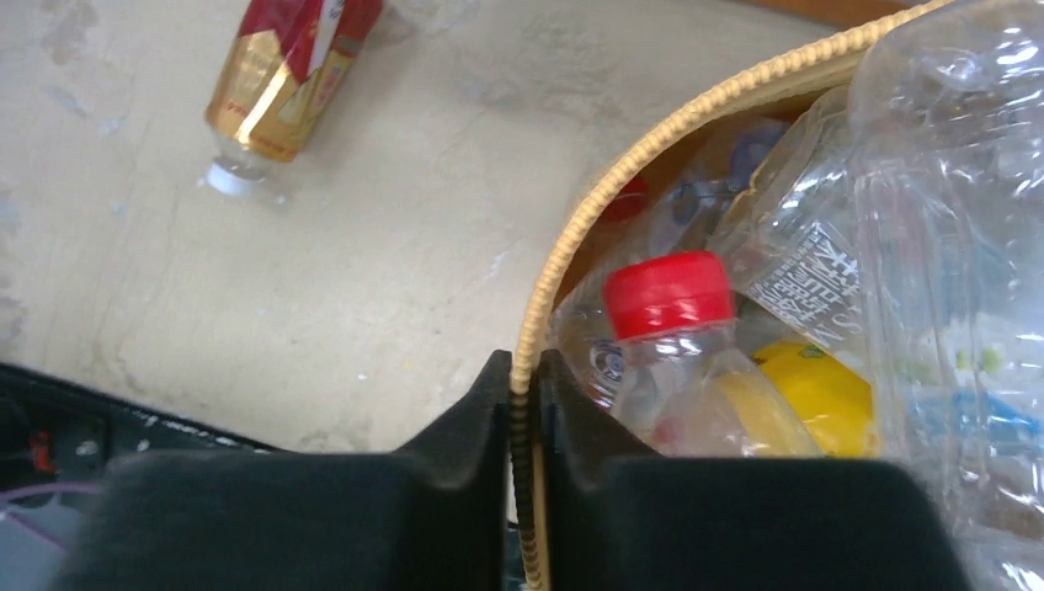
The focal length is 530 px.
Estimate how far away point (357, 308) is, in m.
0.46
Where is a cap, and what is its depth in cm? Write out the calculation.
Pixel: (669, 294)
Edge pixels: (605, 306), (727, 281)
Span in pixels = √((727 − 605)² + (306 − 281)²) = 125 px
Actual span ≈ 3.3 cm
Distance = focal length × actual span / span in pixels = 530 × 3.3 / 125 = 14.0 cm
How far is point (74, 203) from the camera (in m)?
0.46
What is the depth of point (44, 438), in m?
0.51
